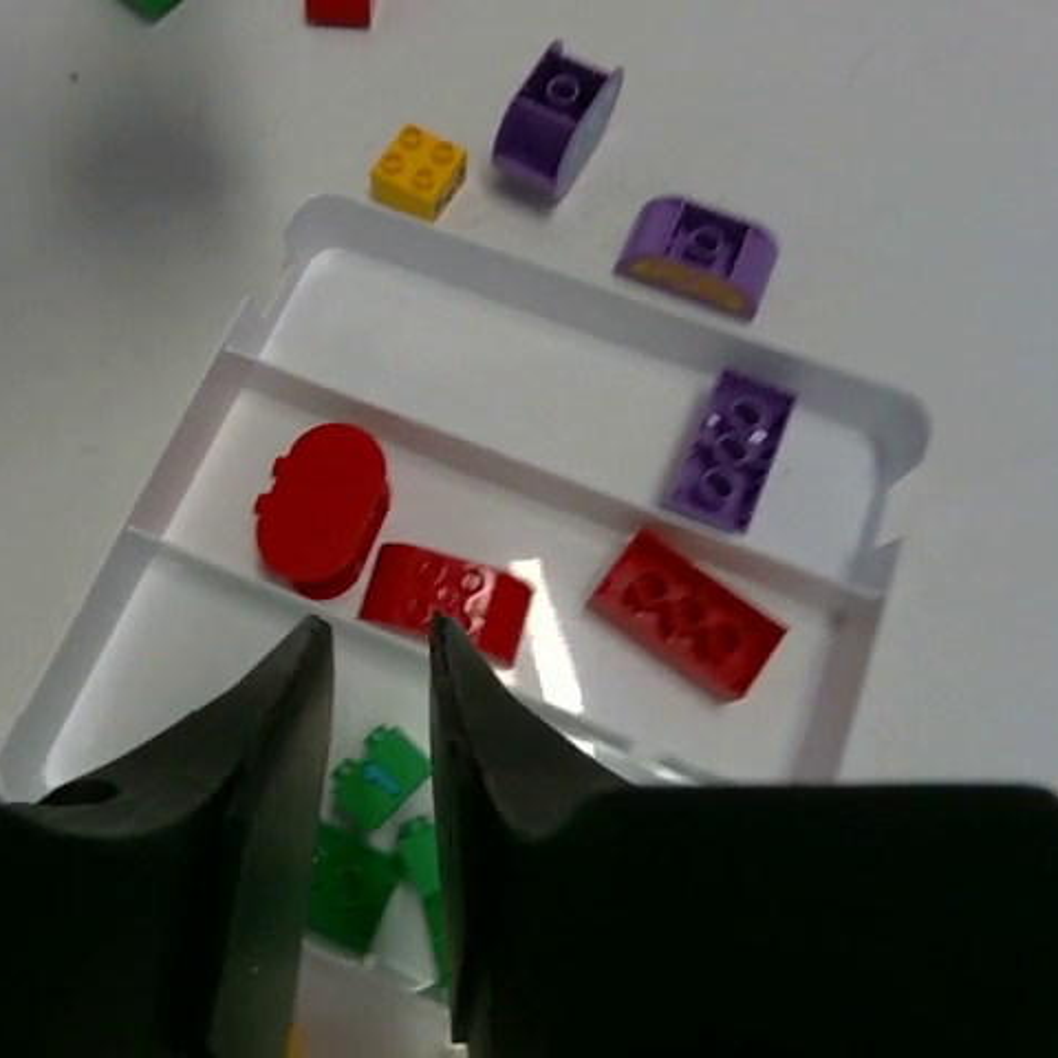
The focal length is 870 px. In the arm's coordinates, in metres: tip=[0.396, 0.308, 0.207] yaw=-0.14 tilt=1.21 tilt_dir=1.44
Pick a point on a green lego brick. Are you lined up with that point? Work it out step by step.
Green lego brick: at (419, 871)
Where the gripper would land if it went straight down: (400, 734)
Error right in the image ≈ 0.007 m
Error up in the image ≈ -0.043 m
Image right, in the arm's axes = (cos(yaw), sin(yaw)) = (cos(-0.14), sin(-0.14)) = (0.990, -0.140)
Image up, in the arm's axes = (-sin(yaw), cos(yaw)) = (0.140, 0.990)
Move = error right × image right + error up × image up = 0.007 × (0.990, -0.140) + (-0.043) × (0.140, 0.990) = (0.001, -0.044) m
New position = tip + move = (0.396, 0.308) + (0.001, -0.044) = (0.397, 0.264) m
Length of the move = √(0.001² + (-0.044)²) = 0.044 m
Lined up (within 0.02 m)? 0.044 ≥ 0.02, so no
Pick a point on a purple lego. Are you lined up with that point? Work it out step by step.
Purple lego: at (556, 120)
Where the gripper would land if it went straight down: (400, 734)
Error right in the image ≈ 0.060 m
Error up in the image ≈ 0.247 m
Image right, in the arm's axes = (cos(yaw), sin(yaw)) = (cos(-0.14), sin(-0.14)) = (0.990, -0.140)
Image up, in the arm's axes = (-sin(yaw), cos(yaw)) = (0.140, 0.990)
Move = error right × image right + error up × image up = 0.060 × (0.990, -0.140) + 0.247 × (0.140, 0.990) = (0.094, 0.236) m
New position = tip + move = (0.396, 0.308) + (0.094, 0.236) = (0.490, 0.544) m
Length of the move = √(0.094² + 0.236²) = 0.254 m
Lined up (within 0.02 m)? 0.254 ≥ 0.02, so no
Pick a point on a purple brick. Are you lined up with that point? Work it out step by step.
Purple brick: at (708, 254)
Where the gripper would land if it went straight down: (400, 734)
Error right in the image ≈ 0.125 m
Error up in the image ≈ 0.197 m
Image right, in the arm's axes = (cos(yaw), sin(yaw)) = (cos(-0.14), sin(-0.14)) = (0.990, -0.140)
Image up, in the arm's axes = (-sin(yaw), cos(yaw)) = (0.140, 0.990)
Move = error right × image right + error up × image up = 0.125 × (0.990, -0.140) + 0.197 × (0.140, 0.990) = (0.151, 0.178) m
New position = tip + move = (0.396, 0.308) + (0.151, 0.178) = (0.547, 0.486) m
Length of the move = √(0.151² + 0.178²) = 0.233 m
Lined up (within 0.02 m)? 0.233 ≥ 0.02, so no
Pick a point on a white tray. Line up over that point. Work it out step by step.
White tray: at (532, 397)
Where the gripper would land if it went straight down: (400, 734)
Error right in the image ≈ 0.053 m
Error up in the image ≈ 0.142 m
Image right, in the arm's axes = (cos(yaw), sin(yaw)) = (cos(-0.14), sin(-0.14)) = (0.990, -0.140)
Image up, in the arm's axes = (-sin(yaw), cos(yaw)) = (0.140, 0.990)
Move = error right × image right + error up × image up = 0.053 × (0.990, -0.140) + 0.142 × (0.140, 0.990) = (0.072, 0.133) m
New position = tip + move = (0.396, 0.308) + (0.072, 0.133) = (0.468, 0.441) m
Length of the move = √(0.072² + 0.133²) = 0.151 m
Already lined up (within 0.02 m)? 0.151 ≥ 0.02, so no
